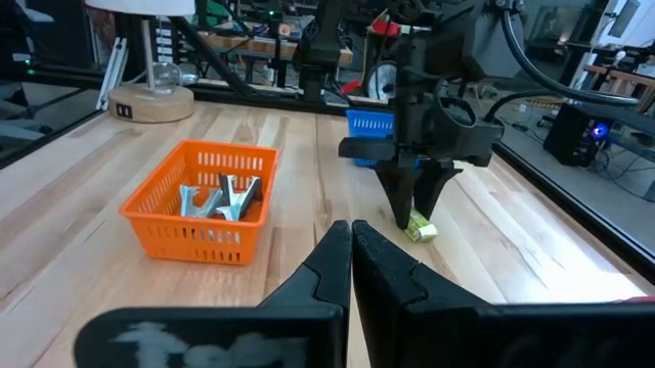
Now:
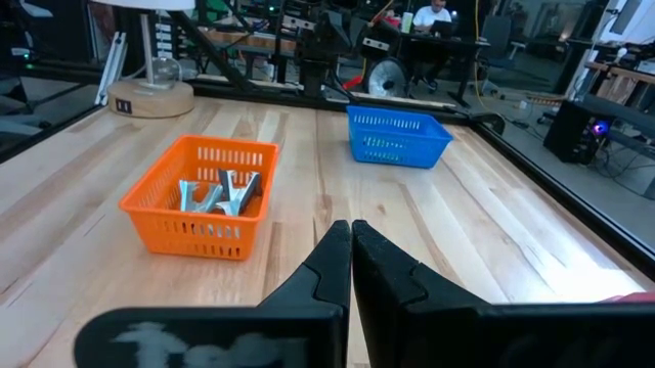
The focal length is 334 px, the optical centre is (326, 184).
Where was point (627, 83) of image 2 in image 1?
[626, 86]
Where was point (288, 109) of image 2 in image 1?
[287, 114]
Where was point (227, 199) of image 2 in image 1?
[228, 204]
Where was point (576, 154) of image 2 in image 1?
[576, 157]
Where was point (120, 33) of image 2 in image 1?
[121, 38]
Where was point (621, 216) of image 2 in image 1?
[622, 218]
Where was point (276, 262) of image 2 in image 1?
[277, 267]
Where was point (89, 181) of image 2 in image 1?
[90, 186]
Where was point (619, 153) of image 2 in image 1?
[619, 156]
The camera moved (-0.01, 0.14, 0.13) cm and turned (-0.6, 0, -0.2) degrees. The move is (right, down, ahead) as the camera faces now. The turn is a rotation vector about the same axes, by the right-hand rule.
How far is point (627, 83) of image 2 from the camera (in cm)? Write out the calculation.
In image 1: (626, 86)
Lens distortion: small
Without the rotation = (626, 86) rotated by (0.6, 0, 0.2) degrees = (627, 83)
Parallax in x = 627 - 627 = 0 px, too small to triangulate
Estimated depth ≈ 308.6 cm
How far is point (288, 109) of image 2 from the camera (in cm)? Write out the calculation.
In image 1: (287, 114)
Lens distortion: small
Without the rotation = (287, 114) rotated by (0.6, 0, 0.2) degrees = (287, 110)
Parallax in x = 287 - 288 = -1 px, too small to triangulate
Estimated depth ≈ 68.6 cm
